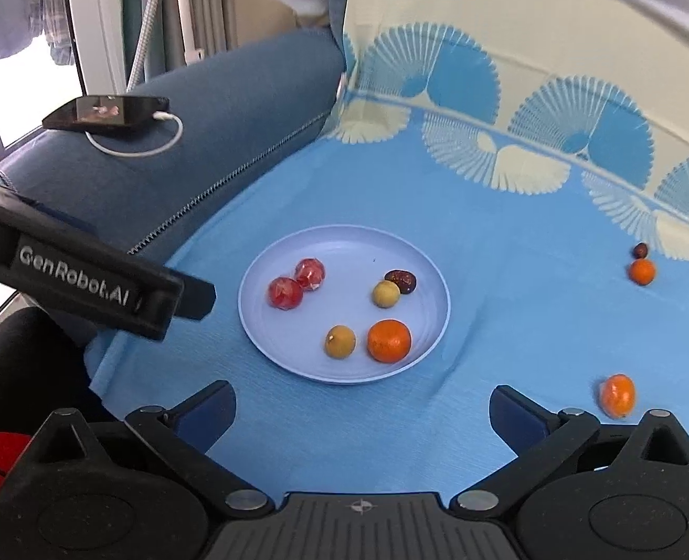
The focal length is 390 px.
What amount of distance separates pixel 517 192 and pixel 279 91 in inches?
14.99

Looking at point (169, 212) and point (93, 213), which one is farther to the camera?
point (169, 212)

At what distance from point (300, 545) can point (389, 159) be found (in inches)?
23.50

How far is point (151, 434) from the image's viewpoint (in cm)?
7.6

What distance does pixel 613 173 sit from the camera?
1.812 feet

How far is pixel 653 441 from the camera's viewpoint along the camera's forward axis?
0.066 m

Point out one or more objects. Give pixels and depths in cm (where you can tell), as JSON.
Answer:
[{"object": "dark date", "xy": [401, 280], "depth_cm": 38.1}, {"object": "pale blue plate", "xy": [262, 331], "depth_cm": 34.9}, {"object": "white cable", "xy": [179, 132]}]

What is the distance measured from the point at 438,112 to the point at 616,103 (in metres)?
0.323

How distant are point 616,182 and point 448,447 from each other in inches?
22.46

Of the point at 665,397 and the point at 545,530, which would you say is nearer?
the point at 545,530

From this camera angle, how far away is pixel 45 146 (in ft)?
1.010

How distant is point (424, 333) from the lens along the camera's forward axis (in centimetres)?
34.7

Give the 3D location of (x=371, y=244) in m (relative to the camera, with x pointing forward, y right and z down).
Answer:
(0.425, 0.029, -0.038)

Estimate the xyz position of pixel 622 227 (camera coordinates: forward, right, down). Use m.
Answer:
(0.482, 0.418, -0.084)

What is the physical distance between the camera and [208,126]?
420mm

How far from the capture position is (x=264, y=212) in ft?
1.569

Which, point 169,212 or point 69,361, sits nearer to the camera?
point 69,361

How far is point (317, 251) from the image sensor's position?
422 mm
